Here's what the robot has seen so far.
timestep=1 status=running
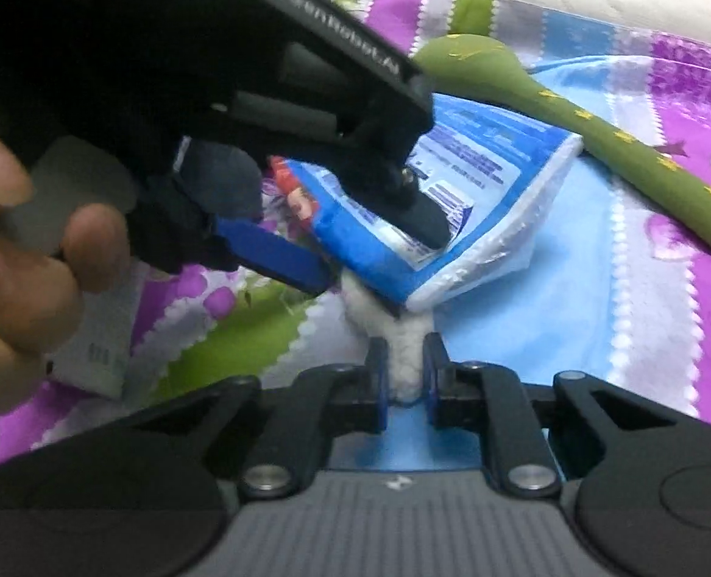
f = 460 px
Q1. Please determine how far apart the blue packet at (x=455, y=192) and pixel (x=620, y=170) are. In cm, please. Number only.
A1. 13.9

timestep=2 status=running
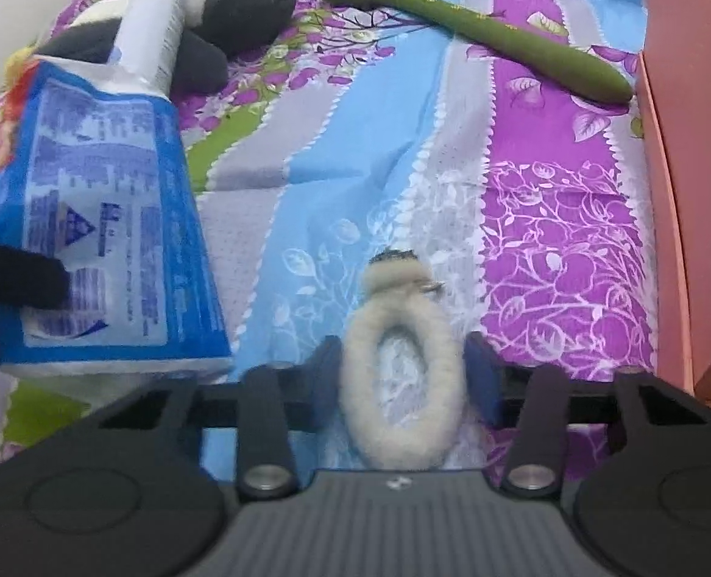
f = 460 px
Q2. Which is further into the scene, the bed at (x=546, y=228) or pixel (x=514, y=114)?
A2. pixel (x=514, y=114)

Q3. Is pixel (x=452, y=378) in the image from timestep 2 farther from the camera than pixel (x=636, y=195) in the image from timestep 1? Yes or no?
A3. No.

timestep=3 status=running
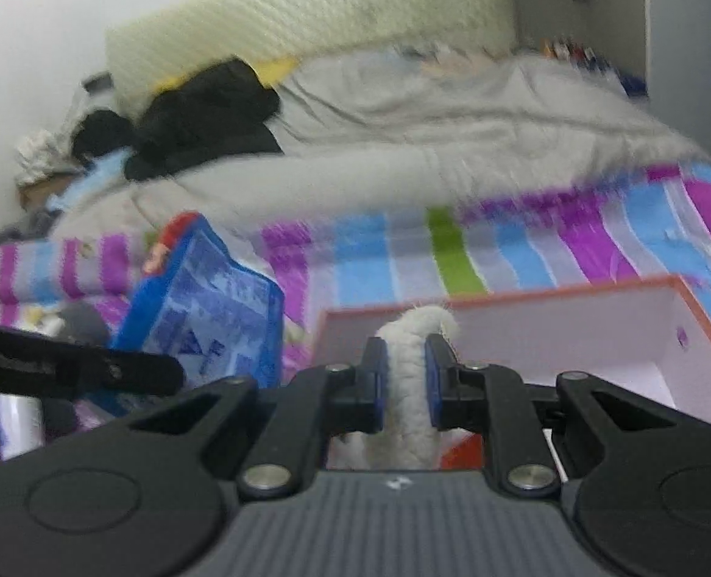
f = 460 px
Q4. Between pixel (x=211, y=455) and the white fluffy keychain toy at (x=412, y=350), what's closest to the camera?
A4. pixel (x=211, y=455)

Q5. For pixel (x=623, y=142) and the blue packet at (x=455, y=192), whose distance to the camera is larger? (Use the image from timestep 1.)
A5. pixel (x=623, y=142)

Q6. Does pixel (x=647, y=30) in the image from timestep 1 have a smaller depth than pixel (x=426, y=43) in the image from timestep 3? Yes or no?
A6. Yes.

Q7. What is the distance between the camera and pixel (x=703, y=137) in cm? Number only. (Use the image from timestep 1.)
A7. 26.0

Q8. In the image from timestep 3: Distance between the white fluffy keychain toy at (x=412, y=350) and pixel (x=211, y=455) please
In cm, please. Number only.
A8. 9.4

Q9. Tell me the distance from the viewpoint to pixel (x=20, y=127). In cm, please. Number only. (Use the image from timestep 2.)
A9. 12.8

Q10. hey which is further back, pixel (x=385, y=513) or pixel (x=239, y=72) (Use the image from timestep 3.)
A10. pixel (x=239, y=72)

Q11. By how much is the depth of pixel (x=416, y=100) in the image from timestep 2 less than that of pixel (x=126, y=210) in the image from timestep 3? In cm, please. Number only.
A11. 47.4

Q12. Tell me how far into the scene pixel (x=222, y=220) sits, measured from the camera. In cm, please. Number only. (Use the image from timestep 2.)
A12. 24.4

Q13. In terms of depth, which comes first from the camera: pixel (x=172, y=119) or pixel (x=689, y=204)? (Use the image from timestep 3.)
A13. pixel (x=689, y=204)

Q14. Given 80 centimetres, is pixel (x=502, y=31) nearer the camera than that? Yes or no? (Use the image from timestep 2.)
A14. Yes.

